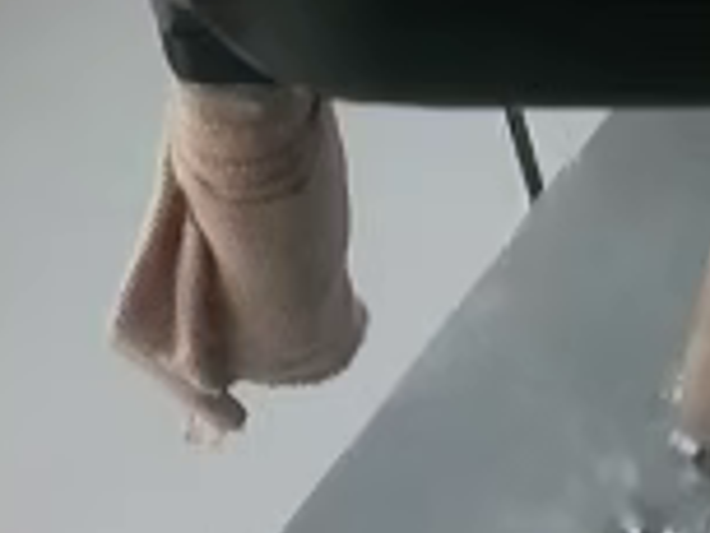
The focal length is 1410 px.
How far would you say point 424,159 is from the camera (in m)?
1.203

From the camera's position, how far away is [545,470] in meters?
0.266

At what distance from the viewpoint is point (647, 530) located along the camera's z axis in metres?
0.254

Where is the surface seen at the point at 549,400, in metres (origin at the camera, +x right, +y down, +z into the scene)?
(0.038, 0.026, 0.274)

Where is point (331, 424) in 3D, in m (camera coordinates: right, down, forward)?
(-0.018, 0.123, 1.108)

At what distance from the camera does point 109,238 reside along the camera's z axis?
4.101ft

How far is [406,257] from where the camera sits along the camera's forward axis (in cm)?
115.7

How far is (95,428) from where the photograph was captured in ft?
3.767

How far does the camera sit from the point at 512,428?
0.273 metres

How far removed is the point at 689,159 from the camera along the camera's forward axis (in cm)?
29.8

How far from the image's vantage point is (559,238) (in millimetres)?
294

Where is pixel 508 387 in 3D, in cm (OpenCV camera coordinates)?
(3.0, 2.4, 27.8)

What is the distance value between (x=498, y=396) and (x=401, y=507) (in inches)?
1.15
